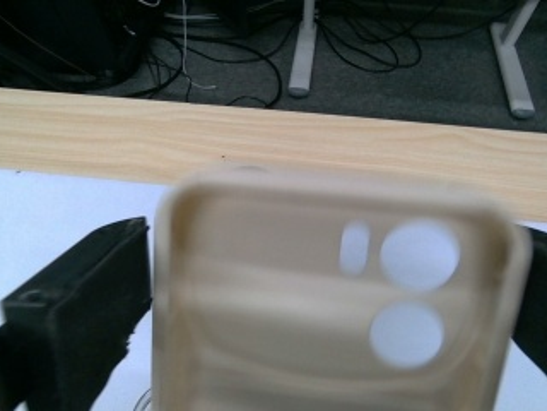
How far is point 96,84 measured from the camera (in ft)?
4.00

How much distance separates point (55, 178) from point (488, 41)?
1.56 m

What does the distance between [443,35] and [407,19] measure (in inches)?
6.01

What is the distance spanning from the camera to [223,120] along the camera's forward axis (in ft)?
0.96

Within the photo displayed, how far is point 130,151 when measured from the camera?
0.28 meters

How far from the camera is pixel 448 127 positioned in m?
0.29

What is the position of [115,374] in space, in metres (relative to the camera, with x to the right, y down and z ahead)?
(-0.076, 0.081, 0.179)

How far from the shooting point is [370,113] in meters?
1.18

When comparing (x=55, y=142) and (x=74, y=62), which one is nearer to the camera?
(x=55, y=142)

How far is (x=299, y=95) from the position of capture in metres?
1.23

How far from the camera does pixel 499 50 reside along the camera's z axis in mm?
1285

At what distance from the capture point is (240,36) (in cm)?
137.0

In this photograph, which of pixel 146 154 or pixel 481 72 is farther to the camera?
pixel 481 72

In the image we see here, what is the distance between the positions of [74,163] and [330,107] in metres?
1.02

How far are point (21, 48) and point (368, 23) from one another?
1185 mm

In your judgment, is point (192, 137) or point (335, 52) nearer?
point (192, 137)

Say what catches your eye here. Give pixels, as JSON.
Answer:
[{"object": "beige phone case", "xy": [277, 300]}]

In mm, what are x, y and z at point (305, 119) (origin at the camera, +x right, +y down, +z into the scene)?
(25, -68, 292)
